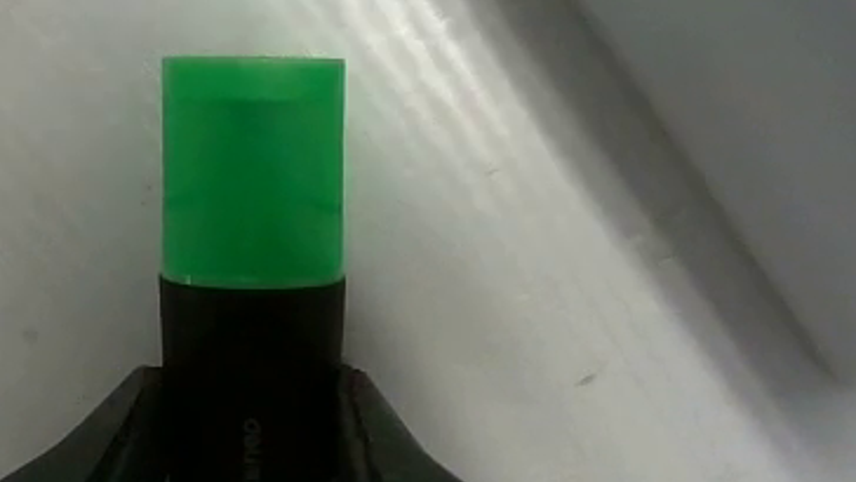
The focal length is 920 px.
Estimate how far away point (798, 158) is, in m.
0.11
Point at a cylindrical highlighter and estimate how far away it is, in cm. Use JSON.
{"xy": [252, 257], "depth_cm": 12.6}
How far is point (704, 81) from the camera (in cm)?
11.5
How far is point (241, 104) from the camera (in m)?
0.12
